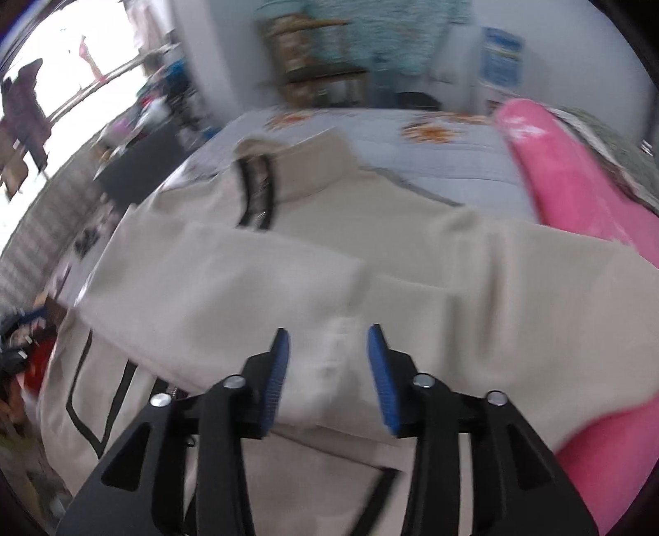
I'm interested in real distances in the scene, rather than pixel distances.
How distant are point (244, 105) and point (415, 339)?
5.735 feet

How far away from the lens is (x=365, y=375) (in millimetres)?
142

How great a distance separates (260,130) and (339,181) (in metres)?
0.291

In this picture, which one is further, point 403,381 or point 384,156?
point 384,156

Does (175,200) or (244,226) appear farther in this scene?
(175,200)

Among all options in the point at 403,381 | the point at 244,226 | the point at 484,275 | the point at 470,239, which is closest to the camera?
the point at 403,381

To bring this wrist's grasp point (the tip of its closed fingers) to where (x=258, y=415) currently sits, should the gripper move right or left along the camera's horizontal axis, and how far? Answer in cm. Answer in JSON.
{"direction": "left", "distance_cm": 2.2}

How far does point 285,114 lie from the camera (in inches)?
18.25

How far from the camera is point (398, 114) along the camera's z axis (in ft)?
1.307

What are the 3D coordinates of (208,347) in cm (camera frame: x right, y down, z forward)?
(-8.8, 5.6, 16.9)

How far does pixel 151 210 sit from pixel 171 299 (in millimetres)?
185

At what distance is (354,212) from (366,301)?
91 millimetres

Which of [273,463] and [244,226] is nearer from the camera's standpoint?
[273,463]

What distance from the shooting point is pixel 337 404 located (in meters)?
0.135

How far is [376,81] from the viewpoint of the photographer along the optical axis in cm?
129.3

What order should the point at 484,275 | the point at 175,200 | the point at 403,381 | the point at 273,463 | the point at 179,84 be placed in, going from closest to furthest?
the point at 403,381 → the point at 273,463 → the point at 484,275 → the point at 175,200 → the point at 179,84

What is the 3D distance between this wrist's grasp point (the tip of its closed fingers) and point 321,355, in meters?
0.029

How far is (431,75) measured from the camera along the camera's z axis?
1178 millimetres

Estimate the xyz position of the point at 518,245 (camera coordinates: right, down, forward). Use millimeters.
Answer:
(156, -22, 162)

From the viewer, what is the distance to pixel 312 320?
167mm

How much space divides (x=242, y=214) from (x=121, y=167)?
1.349 metres

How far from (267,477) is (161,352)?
0.130 meters

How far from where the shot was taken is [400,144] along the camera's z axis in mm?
326

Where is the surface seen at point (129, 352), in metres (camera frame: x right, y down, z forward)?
(-0.182, 0.074, 0.174)

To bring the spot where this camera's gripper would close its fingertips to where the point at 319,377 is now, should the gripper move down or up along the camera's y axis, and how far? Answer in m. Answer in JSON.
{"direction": "down", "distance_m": 0.027}

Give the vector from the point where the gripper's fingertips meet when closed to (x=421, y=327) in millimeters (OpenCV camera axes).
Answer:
(60, -1, 23)

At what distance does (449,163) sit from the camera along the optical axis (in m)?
0.280
